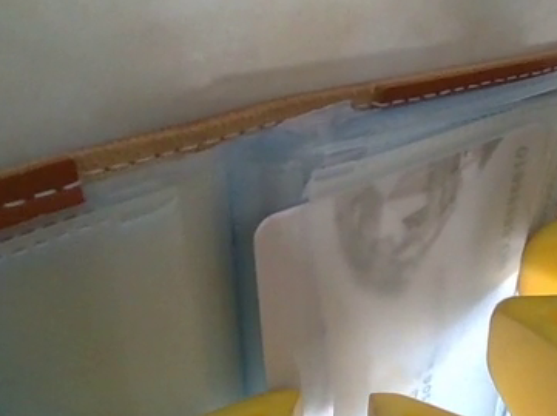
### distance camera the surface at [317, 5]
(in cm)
7.9

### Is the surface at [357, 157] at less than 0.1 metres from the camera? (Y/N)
Y

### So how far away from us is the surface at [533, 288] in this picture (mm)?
116

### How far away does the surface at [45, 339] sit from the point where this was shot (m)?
0.074

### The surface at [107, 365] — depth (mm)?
79

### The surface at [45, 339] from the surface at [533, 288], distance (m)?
0.088

